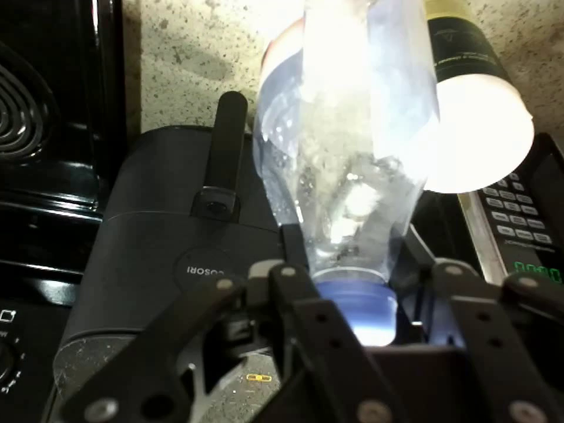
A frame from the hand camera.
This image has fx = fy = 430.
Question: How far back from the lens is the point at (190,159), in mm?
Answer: 499 millimeters

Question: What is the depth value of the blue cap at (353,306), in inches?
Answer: 5.5 inches

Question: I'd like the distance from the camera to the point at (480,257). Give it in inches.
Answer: 14.6 inches

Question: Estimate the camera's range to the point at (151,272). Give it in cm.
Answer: 39.7 centimeters

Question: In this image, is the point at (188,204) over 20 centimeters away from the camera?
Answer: Yes

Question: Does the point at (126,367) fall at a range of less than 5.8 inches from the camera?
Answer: Yes

